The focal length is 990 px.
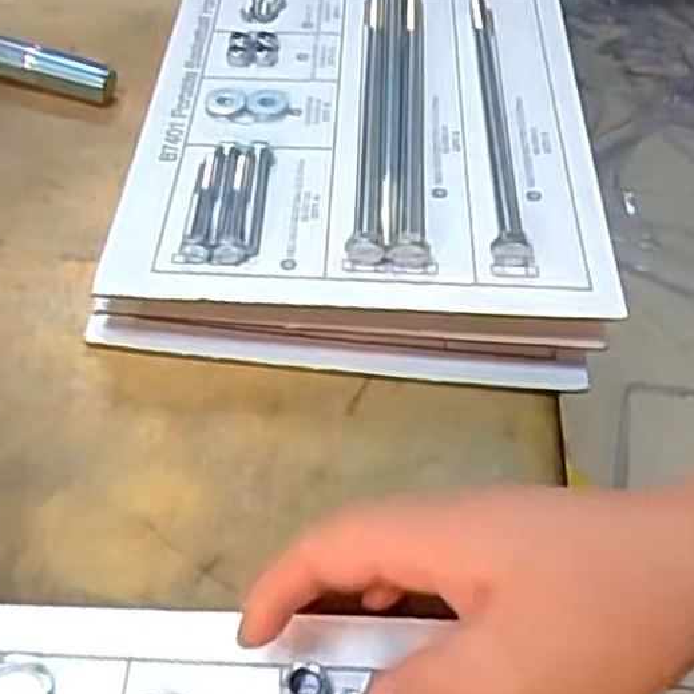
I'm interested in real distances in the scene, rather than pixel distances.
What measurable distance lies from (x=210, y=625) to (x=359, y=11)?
14.83 inches

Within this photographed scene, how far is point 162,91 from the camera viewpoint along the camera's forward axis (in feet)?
1.727

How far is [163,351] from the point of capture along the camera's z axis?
1.481 feet

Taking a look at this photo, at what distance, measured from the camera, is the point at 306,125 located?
50.7 cm

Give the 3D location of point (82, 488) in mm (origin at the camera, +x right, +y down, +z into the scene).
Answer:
(-108, 57, 405)

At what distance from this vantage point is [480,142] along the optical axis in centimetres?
50.0

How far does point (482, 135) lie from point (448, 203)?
0.055 meters

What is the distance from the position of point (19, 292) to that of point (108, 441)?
0.335 ft

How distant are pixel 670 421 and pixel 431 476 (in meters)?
1.023

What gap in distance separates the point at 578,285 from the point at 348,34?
0.228 m

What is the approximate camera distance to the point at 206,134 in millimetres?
501

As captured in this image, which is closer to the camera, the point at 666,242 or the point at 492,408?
the point at 492,408

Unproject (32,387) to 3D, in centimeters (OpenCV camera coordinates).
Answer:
(-14.0, 1.8, 43.7)

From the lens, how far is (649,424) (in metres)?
1.356

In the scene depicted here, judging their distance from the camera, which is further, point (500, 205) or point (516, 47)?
point (516, 47)

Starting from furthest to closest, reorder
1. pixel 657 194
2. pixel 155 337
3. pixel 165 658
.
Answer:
pixel 657 194 → pixel 155 337 → pixel 165 658

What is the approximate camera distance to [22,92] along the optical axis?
1.877 ft

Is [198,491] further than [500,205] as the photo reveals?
No

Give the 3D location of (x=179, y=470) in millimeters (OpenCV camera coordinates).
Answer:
(-69, 50, 413)

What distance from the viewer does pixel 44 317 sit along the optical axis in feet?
1.517

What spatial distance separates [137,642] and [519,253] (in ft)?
0.731

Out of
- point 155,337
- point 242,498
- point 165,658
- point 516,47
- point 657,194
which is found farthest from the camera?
point 657,194

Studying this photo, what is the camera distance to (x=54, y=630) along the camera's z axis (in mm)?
359
